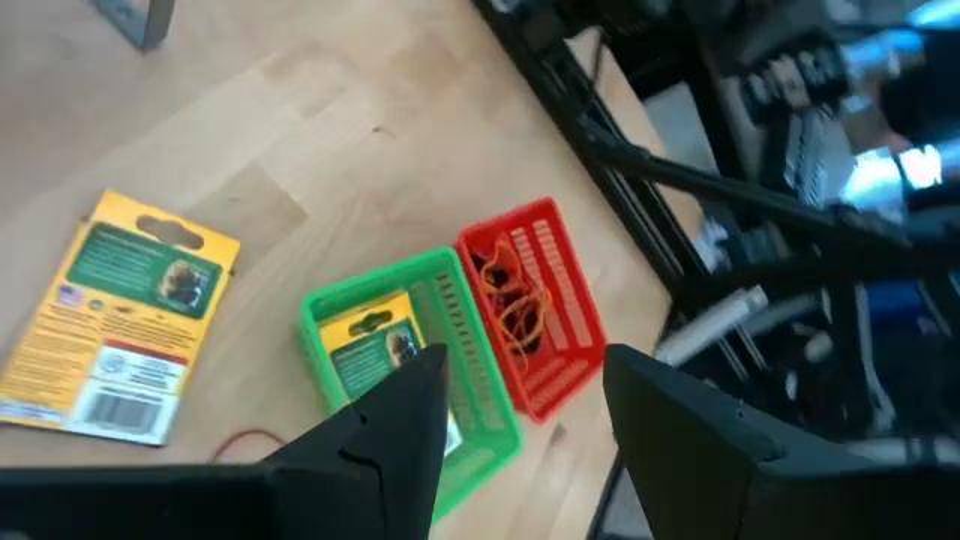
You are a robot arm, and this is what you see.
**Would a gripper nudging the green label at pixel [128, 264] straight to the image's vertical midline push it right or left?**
right

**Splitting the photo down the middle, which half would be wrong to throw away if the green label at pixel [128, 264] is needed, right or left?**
left

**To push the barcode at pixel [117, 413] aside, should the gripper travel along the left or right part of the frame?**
left

